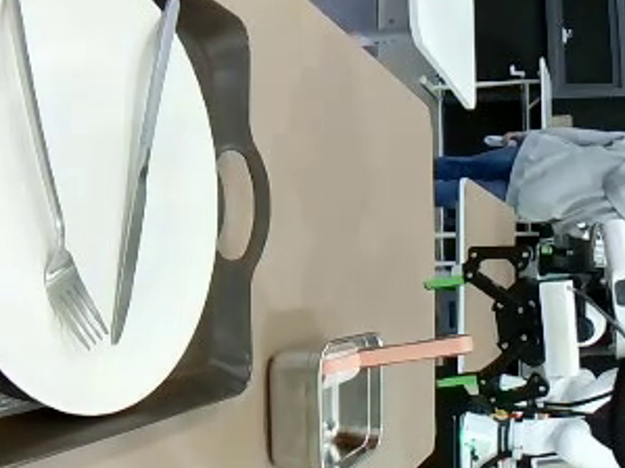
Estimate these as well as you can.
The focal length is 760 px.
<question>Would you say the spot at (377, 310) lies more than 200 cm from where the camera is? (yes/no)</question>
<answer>No.</answer>
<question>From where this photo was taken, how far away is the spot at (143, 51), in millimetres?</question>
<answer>About 470 mm.</answer>
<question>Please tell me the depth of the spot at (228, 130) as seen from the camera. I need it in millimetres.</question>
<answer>About 577 mm.</answer>
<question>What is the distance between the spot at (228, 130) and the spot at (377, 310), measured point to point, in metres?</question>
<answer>About 0.460 m.</answer>
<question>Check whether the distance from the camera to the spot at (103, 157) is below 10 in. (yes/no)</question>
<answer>No.</answer>
